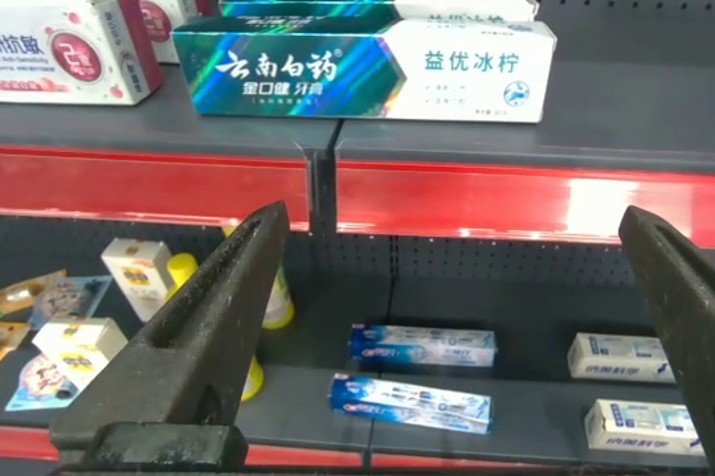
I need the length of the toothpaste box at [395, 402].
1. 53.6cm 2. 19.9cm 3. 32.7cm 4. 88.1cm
2.
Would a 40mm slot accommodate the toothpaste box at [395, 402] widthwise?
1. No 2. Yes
1.
